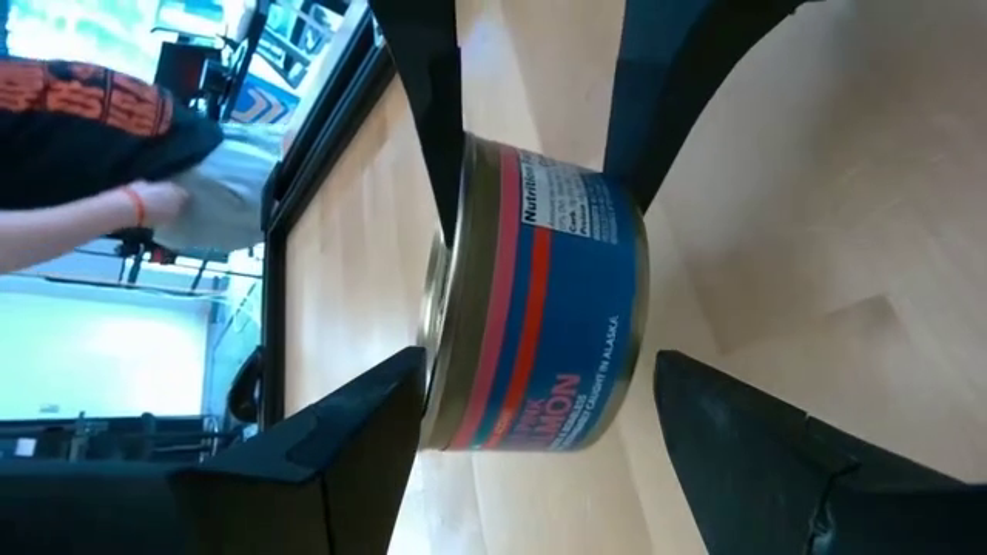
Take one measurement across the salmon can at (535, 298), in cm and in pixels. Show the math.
Actual size ~ 6.8 cm
Edges: (517, 450), (553, 160)
Apparent size = sqrt((553 - 517)**2 + (450 - 160)**2) = 292 px
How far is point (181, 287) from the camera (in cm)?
459.2
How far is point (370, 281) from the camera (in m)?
0.377
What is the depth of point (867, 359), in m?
0.130
